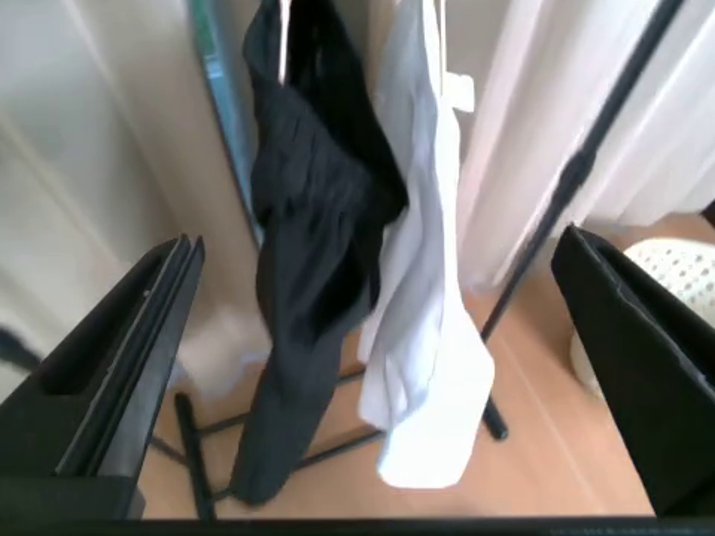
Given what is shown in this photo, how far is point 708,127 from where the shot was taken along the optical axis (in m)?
1.057

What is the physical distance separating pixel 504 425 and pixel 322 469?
463mm

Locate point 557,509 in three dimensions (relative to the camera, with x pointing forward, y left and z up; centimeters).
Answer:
(113.7, -46.7, -56.6)

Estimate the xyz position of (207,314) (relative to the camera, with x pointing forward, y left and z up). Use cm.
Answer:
(103.0, 32.3, -10.1)

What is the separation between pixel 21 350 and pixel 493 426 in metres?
1.032

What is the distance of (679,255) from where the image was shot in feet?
3.893

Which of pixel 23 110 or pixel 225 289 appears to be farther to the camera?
pixel 225 289

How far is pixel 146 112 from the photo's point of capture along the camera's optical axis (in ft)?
1.987

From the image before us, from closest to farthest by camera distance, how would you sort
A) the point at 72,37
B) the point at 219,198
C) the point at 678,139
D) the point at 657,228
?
the point at 72,37 → the point at 219,198 → the point at 678,139 → the point at 657,228

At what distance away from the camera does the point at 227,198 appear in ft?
2.532

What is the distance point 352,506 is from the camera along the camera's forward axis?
113.6 cm

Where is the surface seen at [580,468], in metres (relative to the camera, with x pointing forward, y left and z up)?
(1.181, -0.538, -0.486)

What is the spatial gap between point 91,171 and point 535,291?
1200 millimetres

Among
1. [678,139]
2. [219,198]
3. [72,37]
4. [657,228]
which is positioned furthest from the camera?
[657,228]

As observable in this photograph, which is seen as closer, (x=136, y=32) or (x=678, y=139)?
(x=136, y=32)

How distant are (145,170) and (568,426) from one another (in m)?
1.135

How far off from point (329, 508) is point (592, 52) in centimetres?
106.6

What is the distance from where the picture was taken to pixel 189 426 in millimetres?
1189

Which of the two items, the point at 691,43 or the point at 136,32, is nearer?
the point at 136,32

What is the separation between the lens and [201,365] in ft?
3.949

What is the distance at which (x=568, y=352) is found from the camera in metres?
1.327

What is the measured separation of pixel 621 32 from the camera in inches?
28.55

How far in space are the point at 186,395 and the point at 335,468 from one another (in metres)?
0.428
